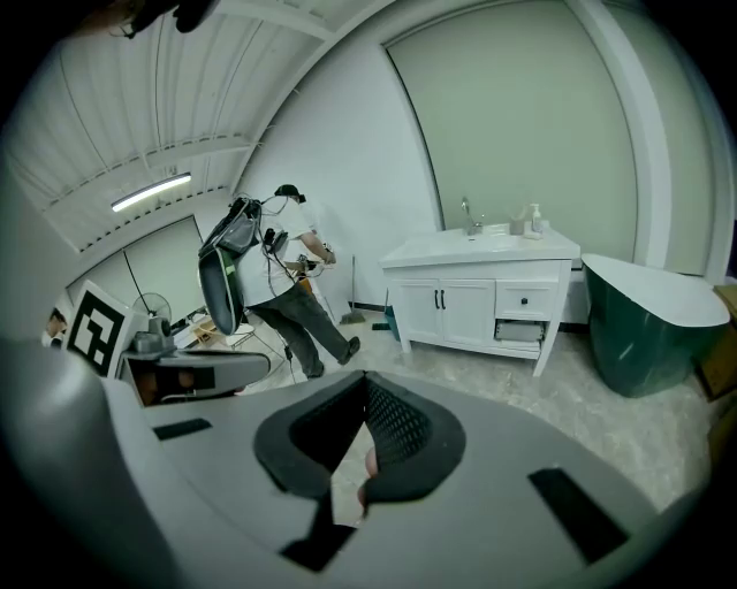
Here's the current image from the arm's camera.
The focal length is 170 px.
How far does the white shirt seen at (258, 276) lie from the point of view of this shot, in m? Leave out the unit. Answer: 0.88
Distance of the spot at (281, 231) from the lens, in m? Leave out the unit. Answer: 0.90
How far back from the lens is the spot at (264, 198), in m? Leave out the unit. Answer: 2.48
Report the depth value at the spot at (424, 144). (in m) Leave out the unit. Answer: 1.09
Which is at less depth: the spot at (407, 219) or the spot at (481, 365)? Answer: spot at (481, 365)
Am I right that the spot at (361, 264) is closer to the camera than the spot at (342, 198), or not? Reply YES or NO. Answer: NO.
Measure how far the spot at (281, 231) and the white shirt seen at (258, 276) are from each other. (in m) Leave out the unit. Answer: 0.28
